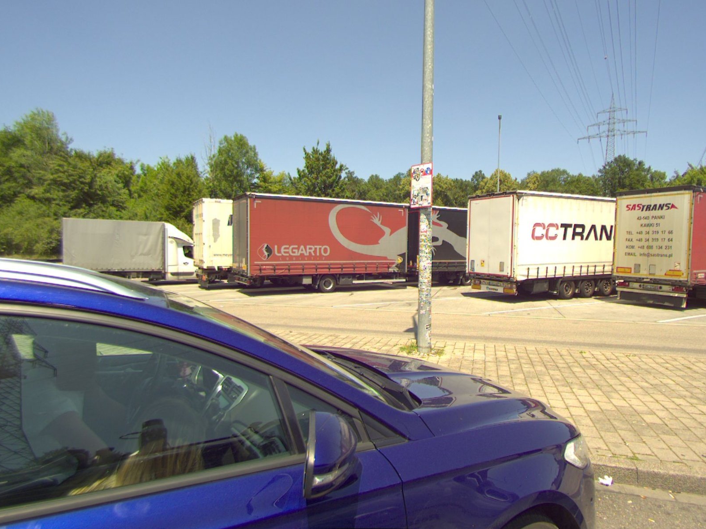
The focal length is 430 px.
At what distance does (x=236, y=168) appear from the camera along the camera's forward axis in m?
40.7

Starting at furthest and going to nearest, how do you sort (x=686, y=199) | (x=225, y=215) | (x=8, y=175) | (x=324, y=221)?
(x=8, y=175) → (x=225, y=215) → (x=324, y=221) → (x=686, y=199)

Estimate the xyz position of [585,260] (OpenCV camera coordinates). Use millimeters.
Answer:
(9674, -163, 17729)

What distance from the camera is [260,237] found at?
17.7m

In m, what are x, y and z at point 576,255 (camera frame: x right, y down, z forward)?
(9.14, -0.36, 17.45)

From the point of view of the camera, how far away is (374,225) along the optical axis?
20263mm

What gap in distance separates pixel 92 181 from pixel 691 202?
4320cm

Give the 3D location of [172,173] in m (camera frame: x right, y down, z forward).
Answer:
(-15.69, -7.63, 38.42)

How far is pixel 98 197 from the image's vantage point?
38488mm

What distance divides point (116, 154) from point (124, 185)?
8.57 m

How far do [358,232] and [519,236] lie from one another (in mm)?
7134

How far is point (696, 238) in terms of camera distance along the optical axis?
14.1m

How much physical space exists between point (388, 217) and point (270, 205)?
572 cm

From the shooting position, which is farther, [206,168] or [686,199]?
[206,168]

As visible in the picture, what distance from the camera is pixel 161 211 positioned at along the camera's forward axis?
37718mm

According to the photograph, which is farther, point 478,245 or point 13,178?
point 13,178

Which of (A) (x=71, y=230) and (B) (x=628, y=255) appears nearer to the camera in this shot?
(B) (x=628, y=255)

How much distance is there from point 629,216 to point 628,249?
117 centimetres

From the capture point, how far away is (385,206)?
806 inches

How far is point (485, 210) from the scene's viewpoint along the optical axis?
55.1 feet

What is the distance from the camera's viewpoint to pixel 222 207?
2027cm

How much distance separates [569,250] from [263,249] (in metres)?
12.4

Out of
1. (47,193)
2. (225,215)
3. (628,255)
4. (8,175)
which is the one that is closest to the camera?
(628,255)
